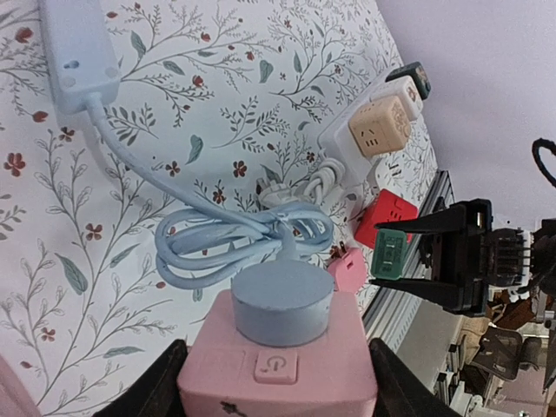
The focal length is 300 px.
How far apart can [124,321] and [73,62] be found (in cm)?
19.4

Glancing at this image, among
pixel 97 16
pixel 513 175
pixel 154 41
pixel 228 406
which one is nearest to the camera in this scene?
pixel 228 406

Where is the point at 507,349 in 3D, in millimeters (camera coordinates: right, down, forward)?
(1602, 1003, 1439)

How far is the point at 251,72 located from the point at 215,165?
11.5 cm

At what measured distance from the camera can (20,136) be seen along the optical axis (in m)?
0.154

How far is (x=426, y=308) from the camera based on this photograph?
0.590 m

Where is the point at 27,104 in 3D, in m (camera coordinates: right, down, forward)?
(-0.182, -0.073, 0.156)

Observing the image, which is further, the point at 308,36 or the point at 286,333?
the point at 308,36

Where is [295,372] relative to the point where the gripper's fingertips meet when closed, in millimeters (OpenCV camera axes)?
(5, -5, -18)

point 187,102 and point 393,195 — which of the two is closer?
point 187,102

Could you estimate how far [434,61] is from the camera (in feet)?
1.944

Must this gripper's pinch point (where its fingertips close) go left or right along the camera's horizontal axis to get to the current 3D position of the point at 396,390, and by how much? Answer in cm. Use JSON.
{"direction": "right", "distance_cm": 3.2}

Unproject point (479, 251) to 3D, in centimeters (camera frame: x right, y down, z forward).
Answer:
(17.0, 3.9, 20.4)

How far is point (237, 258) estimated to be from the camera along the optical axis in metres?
0.175

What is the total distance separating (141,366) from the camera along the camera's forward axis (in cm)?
20.2

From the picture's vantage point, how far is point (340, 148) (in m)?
0.344

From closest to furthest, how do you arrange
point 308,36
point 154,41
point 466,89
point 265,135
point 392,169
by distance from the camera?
point 154,41, point 265,135, point 308,36, point 392,169, point 466,89

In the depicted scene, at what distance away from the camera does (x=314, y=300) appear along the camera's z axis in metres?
0.086

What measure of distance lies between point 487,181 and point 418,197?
0.312 m

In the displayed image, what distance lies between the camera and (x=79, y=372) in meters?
0.168

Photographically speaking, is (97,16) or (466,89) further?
(466,89)

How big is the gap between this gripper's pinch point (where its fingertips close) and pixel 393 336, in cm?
47.7

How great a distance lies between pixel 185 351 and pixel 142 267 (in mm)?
147

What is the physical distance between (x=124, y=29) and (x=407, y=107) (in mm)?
350

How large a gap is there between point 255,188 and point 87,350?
213 mm

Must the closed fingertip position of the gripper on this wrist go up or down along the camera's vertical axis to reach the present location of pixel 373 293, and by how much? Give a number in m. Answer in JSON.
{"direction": "down", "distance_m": 0.086}

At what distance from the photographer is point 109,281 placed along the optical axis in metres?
0.195
